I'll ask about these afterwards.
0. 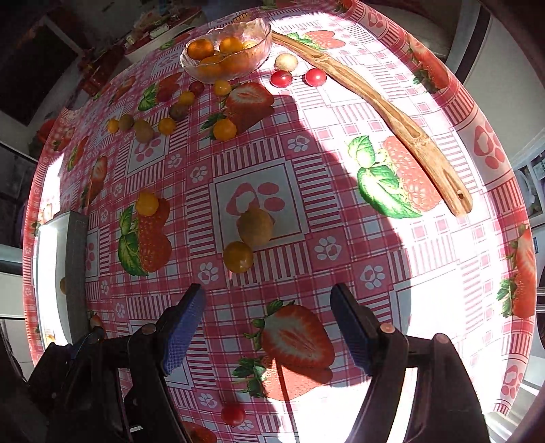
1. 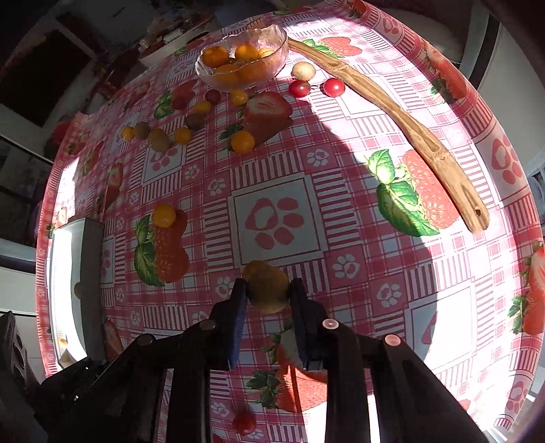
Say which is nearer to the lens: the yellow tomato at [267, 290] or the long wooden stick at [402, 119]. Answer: yellow tomato
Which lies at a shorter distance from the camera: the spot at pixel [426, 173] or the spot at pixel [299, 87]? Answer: spot at pixel [426, 173]
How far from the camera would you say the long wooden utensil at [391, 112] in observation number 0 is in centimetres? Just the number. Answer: 14.8
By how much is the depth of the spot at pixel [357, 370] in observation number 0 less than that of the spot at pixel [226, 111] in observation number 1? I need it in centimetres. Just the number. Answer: 9.1
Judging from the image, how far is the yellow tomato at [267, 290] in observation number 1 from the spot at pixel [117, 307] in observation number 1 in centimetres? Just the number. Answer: 22.0
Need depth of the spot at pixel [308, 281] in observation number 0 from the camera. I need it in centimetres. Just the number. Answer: 14.7
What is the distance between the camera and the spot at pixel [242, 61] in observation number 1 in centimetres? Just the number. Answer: 20.3
